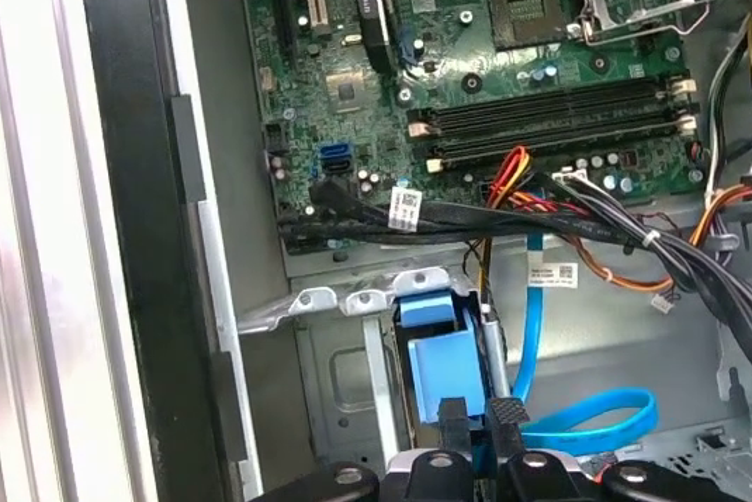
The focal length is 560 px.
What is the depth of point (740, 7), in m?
0.304
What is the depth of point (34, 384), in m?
0.325
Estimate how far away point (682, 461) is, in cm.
31.2
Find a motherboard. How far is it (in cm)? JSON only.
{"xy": [443, 17], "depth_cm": 32.1}
